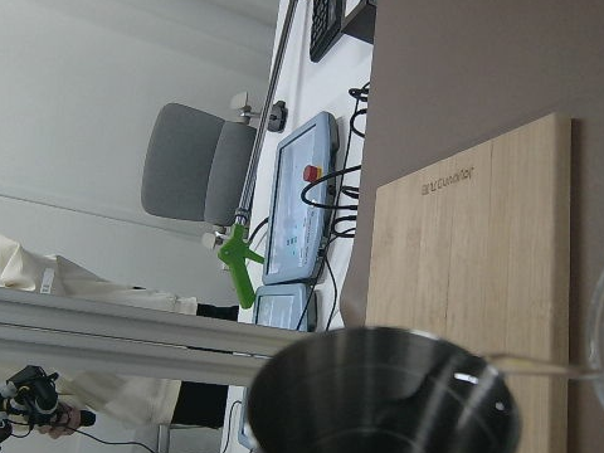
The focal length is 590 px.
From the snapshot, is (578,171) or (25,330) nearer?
(578,171)

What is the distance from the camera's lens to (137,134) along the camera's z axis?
8.514ft

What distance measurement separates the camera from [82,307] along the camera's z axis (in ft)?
1.702

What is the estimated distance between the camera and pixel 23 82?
2408 millimetres

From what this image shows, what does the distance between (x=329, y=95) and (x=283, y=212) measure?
0.235 meters

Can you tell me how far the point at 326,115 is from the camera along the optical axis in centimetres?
102.5

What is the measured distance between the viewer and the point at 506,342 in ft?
1.349

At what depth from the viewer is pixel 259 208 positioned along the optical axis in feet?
4.229

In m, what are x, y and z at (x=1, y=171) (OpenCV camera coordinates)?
(-1.171, -0.213, 2.326)

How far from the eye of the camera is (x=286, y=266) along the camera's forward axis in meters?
1.052

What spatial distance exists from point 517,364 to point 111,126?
242.1 cm

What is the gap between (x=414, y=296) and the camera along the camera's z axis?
1.712 ft

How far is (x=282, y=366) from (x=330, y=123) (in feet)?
2.761

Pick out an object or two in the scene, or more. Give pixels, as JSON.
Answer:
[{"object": "jigger", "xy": [379, 436]}]

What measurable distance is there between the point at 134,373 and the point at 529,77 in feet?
1.394

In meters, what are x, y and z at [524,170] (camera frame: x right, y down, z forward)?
(0.165, -0.042, 0.433)

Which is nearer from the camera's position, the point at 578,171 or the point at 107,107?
the point at 578,171

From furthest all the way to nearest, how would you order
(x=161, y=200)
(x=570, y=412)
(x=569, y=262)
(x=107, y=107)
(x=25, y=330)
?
(x=107, y=107) → (x=161, y=200) → (x=25, y=330) → (x=569, y=262) → (x=570, y=412)
